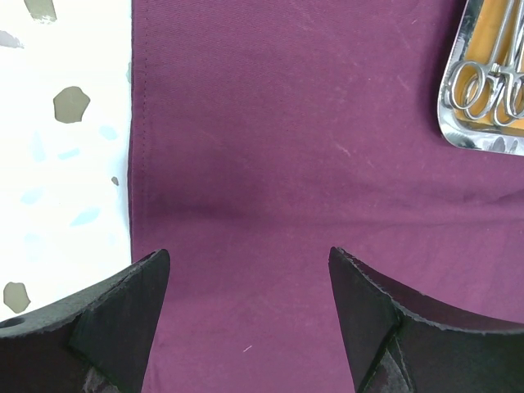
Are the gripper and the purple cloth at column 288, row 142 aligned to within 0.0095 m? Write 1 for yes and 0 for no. 0
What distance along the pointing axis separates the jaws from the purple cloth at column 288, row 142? 0.066 m.
